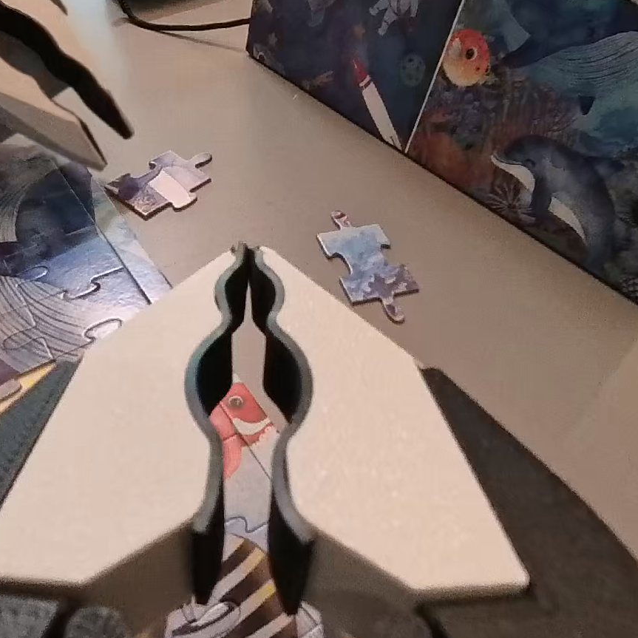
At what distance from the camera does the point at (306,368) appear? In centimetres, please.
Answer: Approximately 10cm.
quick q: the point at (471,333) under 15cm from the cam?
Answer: No.
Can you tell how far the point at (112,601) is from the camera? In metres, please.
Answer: Somewhere near 0.06m.
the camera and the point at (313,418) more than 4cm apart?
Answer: Yes.
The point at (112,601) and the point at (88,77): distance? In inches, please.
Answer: I get 11in.
